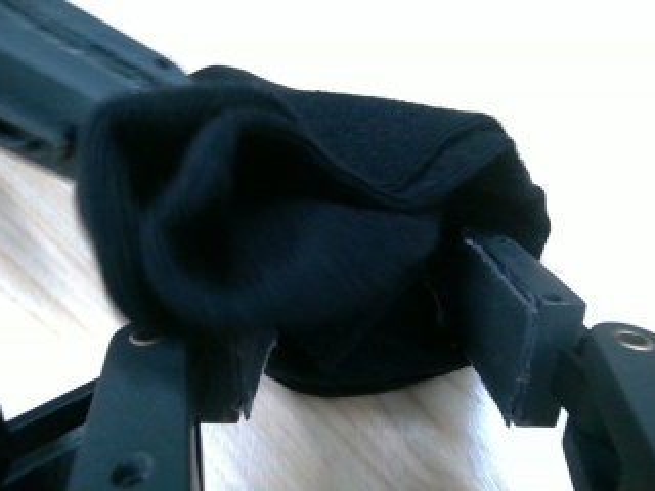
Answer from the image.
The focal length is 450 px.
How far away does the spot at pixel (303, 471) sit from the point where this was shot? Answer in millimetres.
Approximately 96 mm.

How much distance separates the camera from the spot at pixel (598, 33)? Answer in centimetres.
It's about 17.0 cm away.

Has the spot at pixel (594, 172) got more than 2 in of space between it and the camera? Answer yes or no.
yes

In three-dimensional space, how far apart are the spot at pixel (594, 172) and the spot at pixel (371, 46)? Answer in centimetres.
Close to 9.3 cm.

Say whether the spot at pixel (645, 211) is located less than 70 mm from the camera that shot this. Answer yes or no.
no

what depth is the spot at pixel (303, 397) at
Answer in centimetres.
About 10.4 cm.

